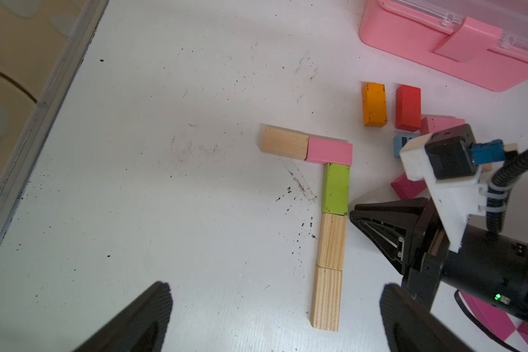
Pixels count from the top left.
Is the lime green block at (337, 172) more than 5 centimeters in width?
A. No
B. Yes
A
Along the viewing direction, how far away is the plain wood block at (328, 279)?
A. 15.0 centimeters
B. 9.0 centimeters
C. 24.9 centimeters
C
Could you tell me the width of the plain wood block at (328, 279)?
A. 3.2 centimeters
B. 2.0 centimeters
A
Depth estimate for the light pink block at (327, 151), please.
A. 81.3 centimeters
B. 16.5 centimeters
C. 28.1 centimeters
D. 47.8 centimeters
C
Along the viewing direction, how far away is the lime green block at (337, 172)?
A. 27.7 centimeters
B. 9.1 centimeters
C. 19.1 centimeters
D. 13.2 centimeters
A
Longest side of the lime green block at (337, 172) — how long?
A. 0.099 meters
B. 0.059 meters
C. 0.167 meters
B
